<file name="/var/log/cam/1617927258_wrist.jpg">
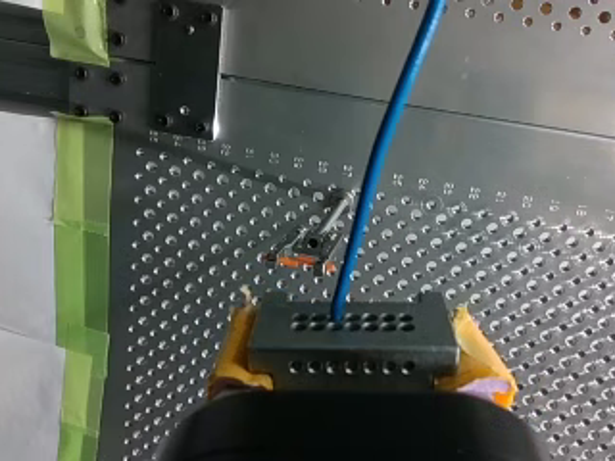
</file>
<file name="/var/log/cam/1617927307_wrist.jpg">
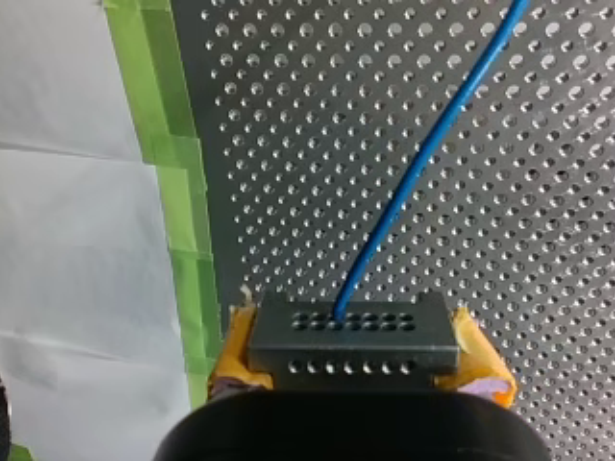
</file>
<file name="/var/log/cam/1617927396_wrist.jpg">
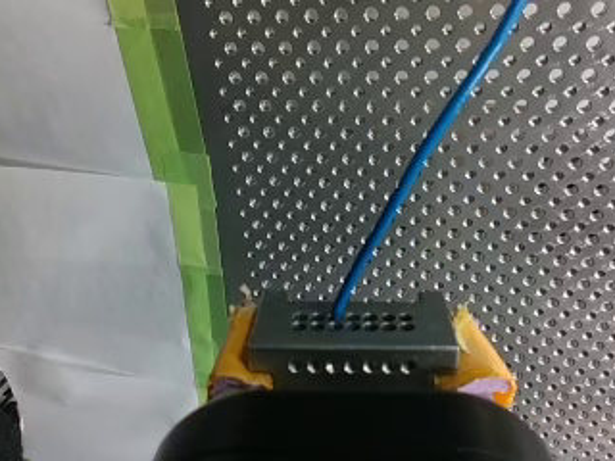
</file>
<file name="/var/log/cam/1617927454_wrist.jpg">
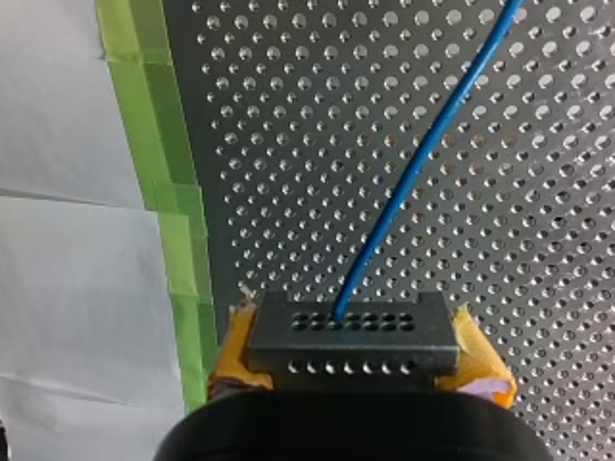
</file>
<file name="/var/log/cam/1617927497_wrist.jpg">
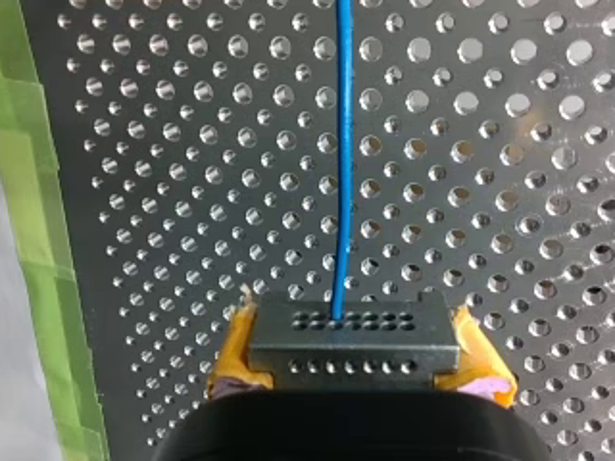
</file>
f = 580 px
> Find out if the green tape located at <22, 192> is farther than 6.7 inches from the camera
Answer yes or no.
yes
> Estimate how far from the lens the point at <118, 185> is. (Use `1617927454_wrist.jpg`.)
19.0 inches
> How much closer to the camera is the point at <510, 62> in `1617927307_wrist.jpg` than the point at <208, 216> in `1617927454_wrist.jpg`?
3.8 inches
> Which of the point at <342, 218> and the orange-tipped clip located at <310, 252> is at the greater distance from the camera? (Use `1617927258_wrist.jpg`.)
the point at <342, 218>
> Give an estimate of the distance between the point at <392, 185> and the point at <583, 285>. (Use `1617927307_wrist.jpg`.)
6.8 inches
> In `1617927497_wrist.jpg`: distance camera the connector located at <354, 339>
4.4 inches
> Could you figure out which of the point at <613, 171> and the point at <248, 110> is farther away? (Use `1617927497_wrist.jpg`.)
the point at <248, 110>
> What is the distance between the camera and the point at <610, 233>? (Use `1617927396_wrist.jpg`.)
16.3 inches
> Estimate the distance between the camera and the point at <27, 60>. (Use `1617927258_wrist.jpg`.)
19.4 inches
